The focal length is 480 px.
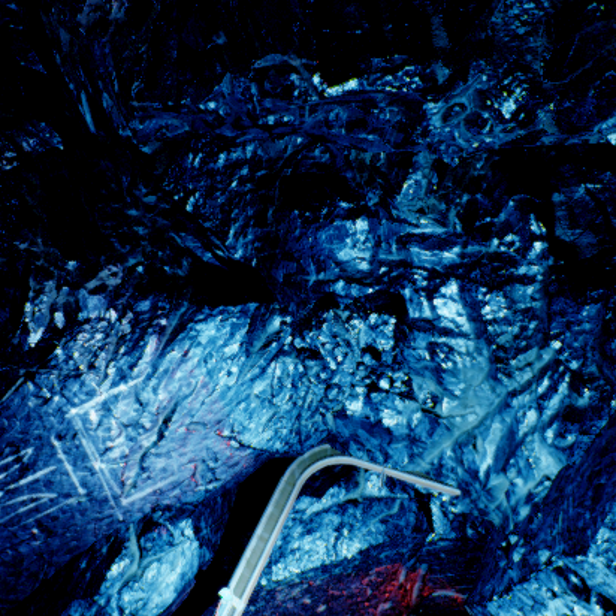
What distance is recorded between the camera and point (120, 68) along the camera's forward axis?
2158mm

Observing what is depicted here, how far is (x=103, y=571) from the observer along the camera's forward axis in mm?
4306

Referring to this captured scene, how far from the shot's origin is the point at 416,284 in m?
4.09

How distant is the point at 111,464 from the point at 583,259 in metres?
4.09

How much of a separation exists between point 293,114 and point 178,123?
858 millimetres

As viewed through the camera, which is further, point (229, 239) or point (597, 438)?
point (229, 239)

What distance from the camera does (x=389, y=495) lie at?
532 cm

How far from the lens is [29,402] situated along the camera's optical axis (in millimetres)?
3529

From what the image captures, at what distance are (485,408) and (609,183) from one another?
2.13 m

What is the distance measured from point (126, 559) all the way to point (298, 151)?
400 cm

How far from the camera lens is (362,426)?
5058 mm

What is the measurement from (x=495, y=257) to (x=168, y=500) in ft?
12.3

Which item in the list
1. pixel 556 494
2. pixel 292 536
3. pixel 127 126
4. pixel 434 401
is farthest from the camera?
pixel 292 536

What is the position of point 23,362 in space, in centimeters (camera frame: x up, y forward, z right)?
(-42, 347, -219)

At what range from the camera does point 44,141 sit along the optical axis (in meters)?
3.34

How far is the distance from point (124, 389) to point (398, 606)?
4070mm

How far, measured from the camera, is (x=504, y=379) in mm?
4045

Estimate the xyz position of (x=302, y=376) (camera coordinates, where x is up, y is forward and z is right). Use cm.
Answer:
(-66, 477, -7)

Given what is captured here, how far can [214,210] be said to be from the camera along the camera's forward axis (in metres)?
4.10

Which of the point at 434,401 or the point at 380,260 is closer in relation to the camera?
the point at 380,260

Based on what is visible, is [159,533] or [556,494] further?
[159,533]

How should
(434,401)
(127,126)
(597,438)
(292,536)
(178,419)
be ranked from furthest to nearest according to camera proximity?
(292,536) > (434,401) > (178,419) > (597,438) > (127,126)

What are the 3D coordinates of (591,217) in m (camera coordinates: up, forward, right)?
(0.62, 3.44, 1.89)
